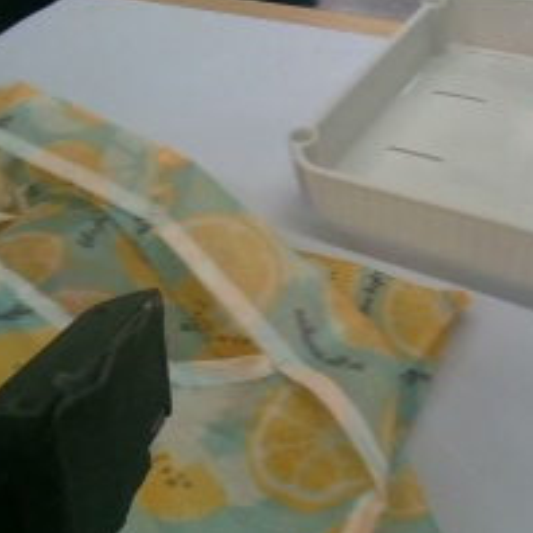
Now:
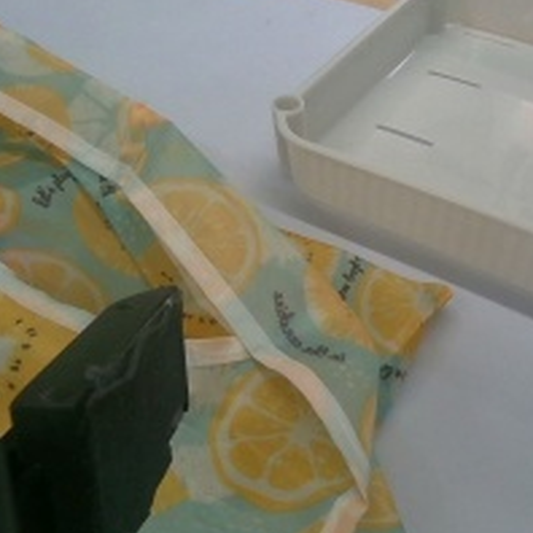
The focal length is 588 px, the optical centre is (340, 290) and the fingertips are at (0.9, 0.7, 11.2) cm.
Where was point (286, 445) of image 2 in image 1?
[314, 451]
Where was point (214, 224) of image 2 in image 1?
[237, 252]
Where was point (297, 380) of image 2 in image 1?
[319, 390]
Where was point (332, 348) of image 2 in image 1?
[352, 358]
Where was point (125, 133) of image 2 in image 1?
[153, 175]
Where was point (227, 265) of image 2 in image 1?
[252, 288]
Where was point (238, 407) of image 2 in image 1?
[270, 418]
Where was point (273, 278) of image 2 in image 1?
[294, 297]
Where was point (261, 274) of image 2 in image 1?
[283, 293]
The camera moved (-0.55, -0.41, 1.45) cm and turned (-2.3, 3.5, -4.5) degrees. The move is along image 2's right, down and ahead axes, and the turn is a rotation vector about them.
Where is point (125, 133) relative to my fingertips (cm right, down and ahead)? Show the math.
In image 1: (153, 175)
Lens distortion: small
Corrected for the turn = (153, 175) rotated by (2.3, -3.5, 4.5) degrees = (122, 131)
Disparity in x = 122 - 125 = -3 px, too small to triangulate
Estimated depth ~ 21.2 cm
Right of the camera = (x - centre x) * depth / focal length = (125 - 340) * 21.2 / 588 = -7.8 cm
Down from the camera = (y - centre y) * depth / focal length = (133 - 290) * 21.2 / 588 = -5.7 cm
From the fingertips = (right, down, depth) - fingertips = (-7.8, -5.7, 21.2) - (0.9, 0.7, 11.2) = (-8.7, -6.4, 10.0) cm
If I closed now, would that point be between the fingertips? no
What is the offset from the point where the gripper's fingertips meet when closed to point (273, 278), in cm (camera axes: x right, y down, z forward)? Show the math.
In image 1: (294, 297)
Lens distortion: small, but there's too little parallax to triangulate reliably
Estimated depth ~ 18.8 cm
Right of the camera = (x - centre x) * depth / focal length = (273 - 340) * 18.8 / 588 = -2.1 cm
Down from the camera = (y - centre y) * depth / focal length = (278 - 290) * 18.8 / 588 = -0.4 cm
From the fingertips = (right, down, depth) - fingertips = (-2.1, -0.4, 18.8) - (0.9, 0.7, 11.2) = (-3.0, -1.1, 7.6) cm
If I closed now, would that point be between the fingertips? no
